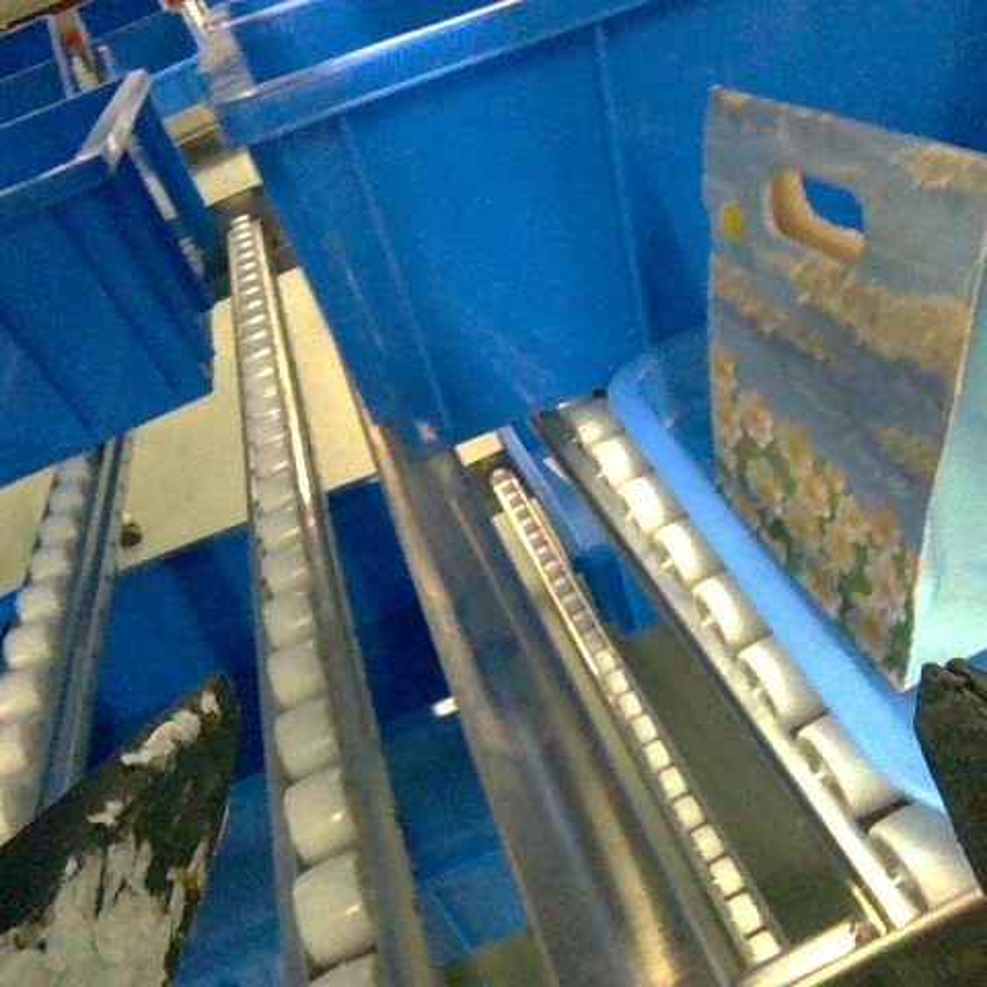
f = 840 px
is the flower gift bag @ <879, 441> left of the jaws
No.
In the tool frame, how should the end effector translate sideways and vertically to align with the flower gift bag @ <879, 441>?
It's 90 millimetres right and 26 millimetres down.
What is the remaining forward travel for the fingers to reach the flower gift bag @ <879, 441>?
Still 128 millimetres.
